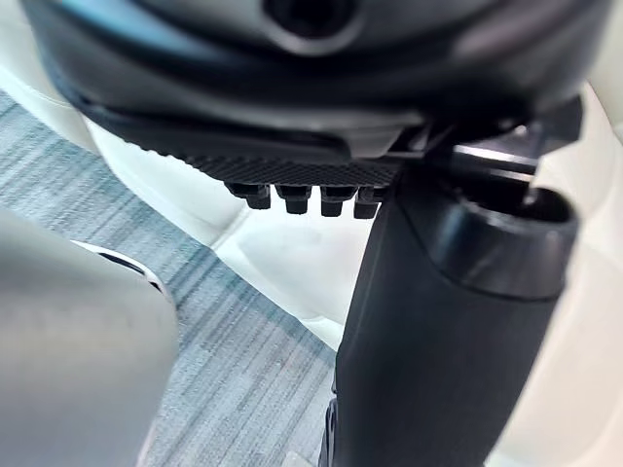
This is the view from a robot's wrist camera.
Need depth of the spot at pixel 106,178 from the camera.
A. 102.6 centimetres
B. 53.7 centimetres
B.
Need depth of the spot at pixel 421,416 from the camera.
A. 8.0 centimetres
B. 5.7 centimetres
B.
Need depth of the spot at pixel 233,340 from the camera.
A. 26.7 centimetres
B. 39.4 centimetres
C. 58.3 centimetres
C.
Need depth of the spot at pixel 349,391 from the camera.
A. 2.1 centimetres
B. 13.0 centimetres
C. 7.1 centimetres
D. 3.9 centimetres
C.
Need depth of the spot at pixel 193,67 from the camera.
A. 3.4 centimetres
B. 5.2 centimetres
A.
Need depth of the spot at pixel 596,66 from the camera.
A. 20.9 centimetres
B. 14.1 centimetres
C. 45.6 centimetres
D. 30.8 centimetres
C.
